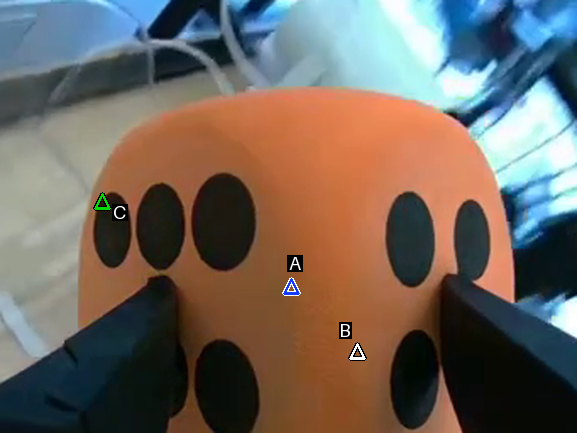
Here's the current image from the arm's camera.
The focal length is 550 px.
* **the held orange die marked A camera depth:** 87 millimeters
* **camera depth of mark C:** 118 millimeters
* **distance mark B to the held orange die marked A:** 14 millimeters
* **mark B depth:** 87 millimeters
